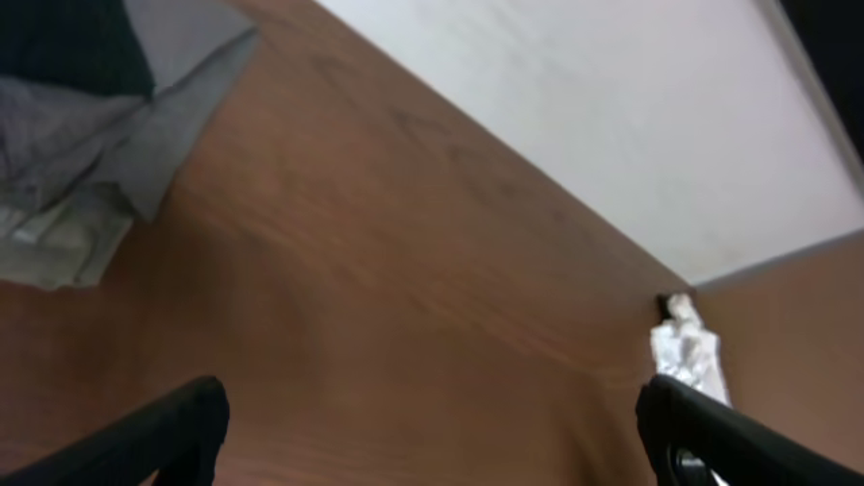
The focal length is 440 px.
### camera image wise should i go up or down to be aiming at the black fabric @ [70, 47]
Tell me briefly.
Needs to go up.

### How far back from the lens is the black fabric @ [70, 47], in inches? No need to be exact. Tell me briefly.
Maybe 10 in.

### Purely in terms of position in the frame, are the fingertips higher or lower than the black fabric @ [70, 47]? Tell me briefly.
In the frame, the fingertips appear lower than the black fabric @ [70, 47].

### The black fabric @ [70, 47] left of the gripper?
yes

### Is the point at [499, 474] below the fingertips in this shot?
Yes.

